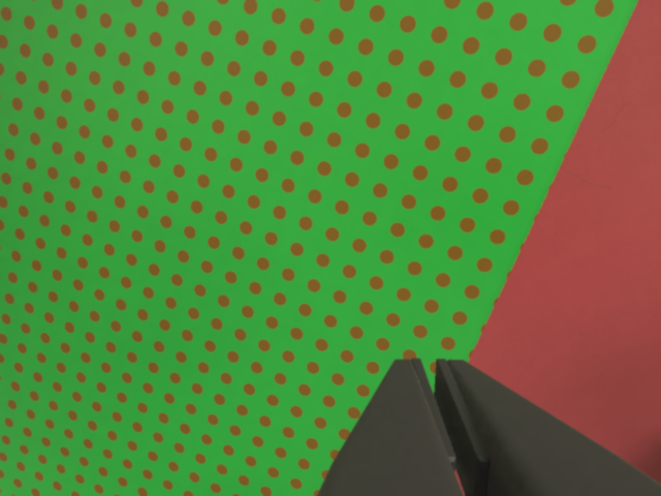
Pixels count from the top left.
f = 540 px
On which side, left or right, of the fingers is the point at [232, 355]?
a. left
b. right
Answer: a
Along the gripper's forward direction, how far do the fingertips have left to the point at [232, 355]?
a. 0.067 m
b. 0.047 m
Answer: a
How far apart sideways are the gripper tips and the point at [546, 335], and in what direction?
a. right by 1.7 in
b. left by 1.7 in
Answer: a
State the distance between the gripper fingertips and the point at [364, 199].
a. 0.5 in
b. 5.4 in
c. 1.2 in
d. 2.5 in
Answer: d
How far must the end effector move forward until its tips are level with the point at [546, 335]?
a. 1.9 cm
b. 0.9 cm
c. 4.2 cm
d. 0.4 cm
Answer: c
